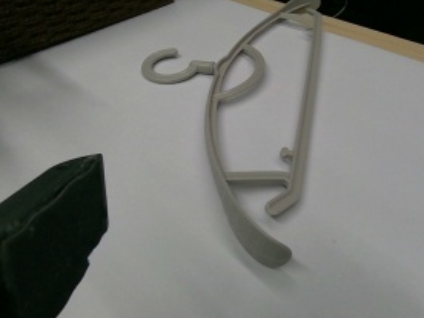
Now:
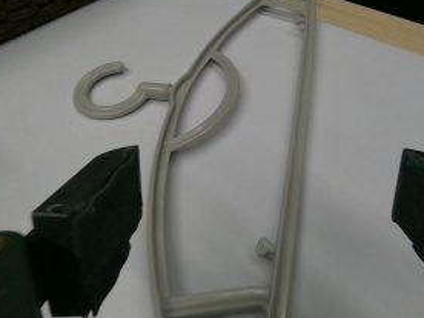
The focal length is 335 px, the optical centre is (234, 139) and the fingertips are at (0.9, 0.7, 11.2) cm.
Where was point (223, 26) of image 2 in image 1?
[252, 29]
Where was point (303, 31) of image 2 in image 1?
[311, 36]
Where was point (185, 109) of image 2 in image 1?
[225, 78]
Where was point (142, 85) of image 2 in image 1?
[193, 62]
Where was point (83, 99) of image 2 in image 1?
[149, 70]
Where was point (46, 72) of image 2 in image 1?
[118, 54]
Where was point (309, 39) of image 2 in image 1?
[316, 41]
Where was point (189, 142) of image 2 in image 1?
[230, 95]
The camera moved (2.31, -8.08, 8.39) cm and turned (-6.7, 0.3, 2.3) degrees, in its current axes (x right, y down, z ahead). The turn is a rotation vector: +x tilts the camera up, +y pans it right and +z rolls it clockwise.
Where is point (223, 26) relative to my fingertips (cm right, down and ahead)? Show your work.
In image 1: (252, 29)
Lens distortion: small
Corrected for the turn = (252, 29) rotated by (6.7, -0.3, -2.3) degrees = (246, -17)
Shift in y = -17 - 26 = -43 px
Pixels from centre = -17 - 139 = -156 px
Depth = (focal length * move down - pixels from centre * move ahead) / shift = (335 * (-8.08) - (-156) * 8.39) / (-43) = (-2706.8 - (-1308.84)) / (-43) = -1397.96 / (-43) = 32.5 cm
Right of the camera = (x - centre x) * depth / focal length = (223 - 234) * 32.5 / 335 = -1.1 cm
Down from the camera = (y - centre y) * depth / focal length = (26 - 139) * 32.5 / 335 = -11.0 cm
Offset = (right, down, depth) - fingertips = (-1.1, -11.0, 32.5) - (0.9, 0.7, 11.2) = (-2.0, -11.7, 21.3) cm
Is that point where the fingertips would close? no
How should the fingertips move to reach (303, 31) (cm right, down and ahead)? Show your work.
In image 1: (311, 36)
Lens distortion: small
Corrected for the turn = (311, 36) rotated by (6.7, -0.3, -2.3) degrees = (307, -12)
Shift in y = -12 - 31 = -43 px
Pixels from centre = -12 - 139 = -151 px
Depth = (focal length * move down - pixels from centre * move ahead) / shift = (335 * (-8.08) - (-151) * 8.39) / (-43) = (-2706.8 - (-1266.89)) / (-43) = -1439.91 / (-43) = 33.5 cm
Right of the camera = (x - centre x) * depth / focal length = (303 - 234) * 33.5 / 335 = 6.9 cm
Down from the camera = (y - centre y) * depth / focal length = (31 - 139) * 33.5 / 335 = -10.8 cm
Offset = (right, down, depth) - fingertips = (6.9, -10.8, 33.5) - (0.9, 0.7, 11.2) = (6.0, -11.5, 22.3) cm
Is that point where the fingertips would close? no
